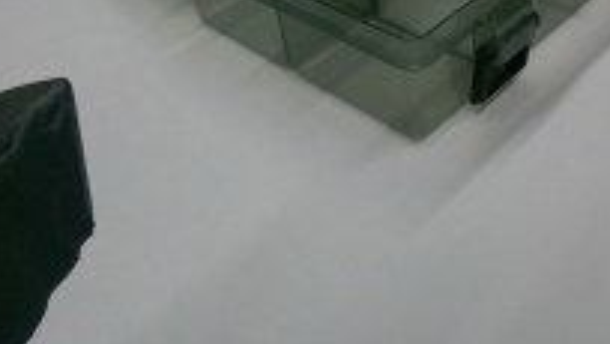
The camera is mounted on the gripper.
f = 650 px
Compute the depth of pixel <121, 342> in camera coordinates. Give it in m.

0.174 meters

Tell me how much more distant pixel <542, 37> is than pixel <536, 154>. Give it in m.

0.039 meters

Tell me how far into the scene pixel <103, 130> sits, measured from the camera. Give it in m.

0.242 meters

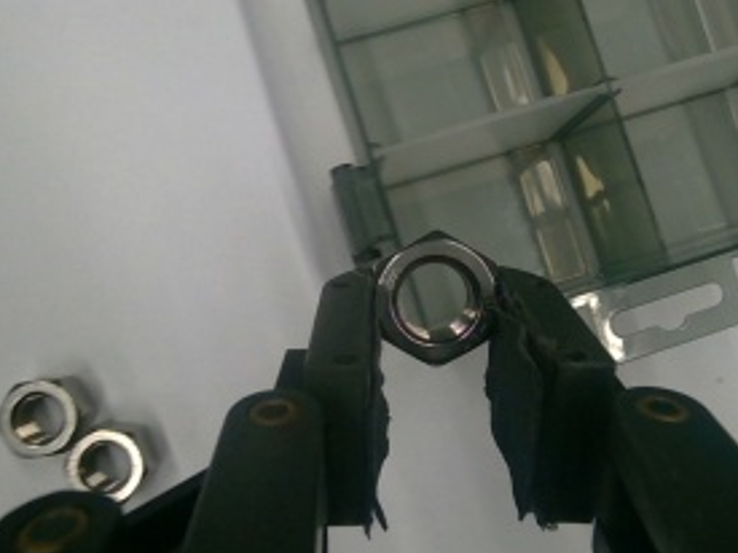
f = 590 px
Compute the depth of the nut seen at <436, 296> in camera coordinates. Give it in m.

0.176 meters

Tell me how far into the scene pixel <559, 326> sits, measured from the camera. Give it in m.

0.081 meters

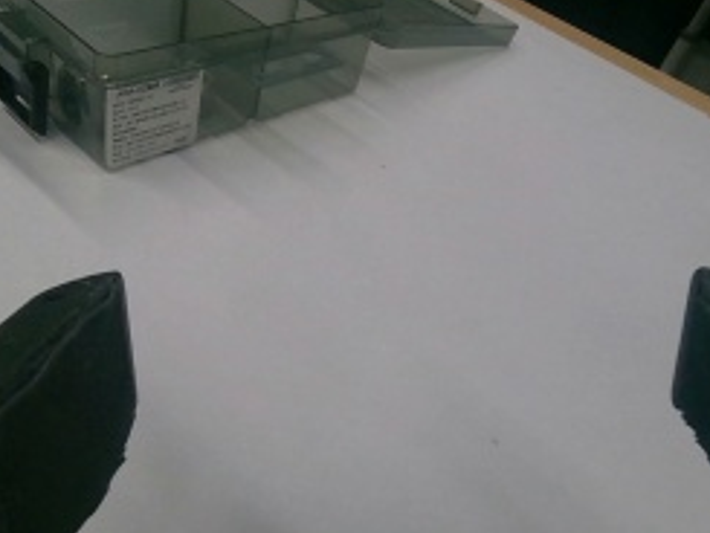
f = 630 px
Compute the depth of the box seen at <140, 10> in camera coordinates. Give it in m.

0.228 meters

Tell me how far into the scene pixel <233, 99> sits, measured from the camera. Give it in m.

0.225 meters

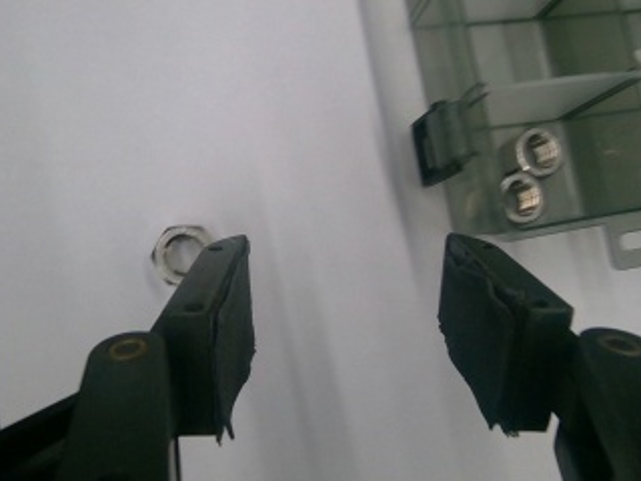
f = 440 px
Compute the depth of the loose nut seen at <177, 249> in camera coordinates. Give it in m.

0.162 meters

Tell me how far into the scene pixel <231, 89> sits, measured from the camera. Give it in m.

0.173 meters

